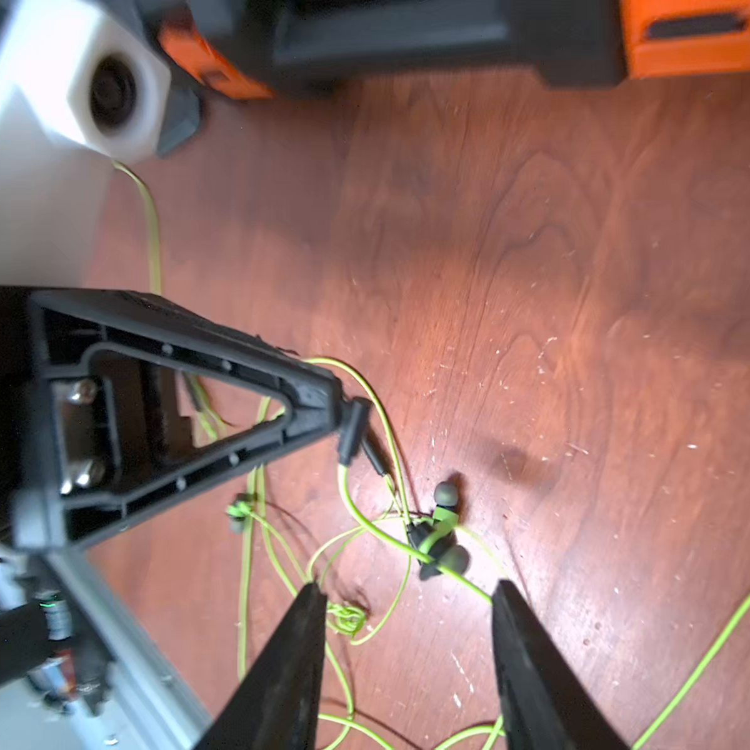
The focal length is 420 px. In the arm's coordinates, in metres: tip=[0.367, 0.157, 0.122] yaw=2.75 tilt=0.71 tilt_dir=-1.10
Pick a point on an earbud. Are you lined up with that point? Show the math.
Earbud: pixel (429, 532)
Going straight down, the gripper lands at: (546, 487)
Offset right in the image: about -0.053 m
Offset up in the image: about -0.027 m
Image right, in the arm's axes = (cos(yaw), sin(yaw)) = (cos(2.75), sin(2.75)) = (-0.924, 0.382)
Image up, in the arm's axes = (-sin(yaw), cos(yaw)) = (-0.382, -0.924)
Move = offset right * image right + offset up * image up = -0.053 * (-0.924, 0.382) + (-0.027) * (-0.382, -0.924) = (0.059, 0.005) m
Goal = tip + move = (0.367, 0.157) + (0.059, 0.005) = (0.426, 0.162) m
Length of the move = sqrt(0.059^2 + 0.005^2) = 0.059 m
Lined up (within 0.02 m)? 0.059 >= 0.02, so no
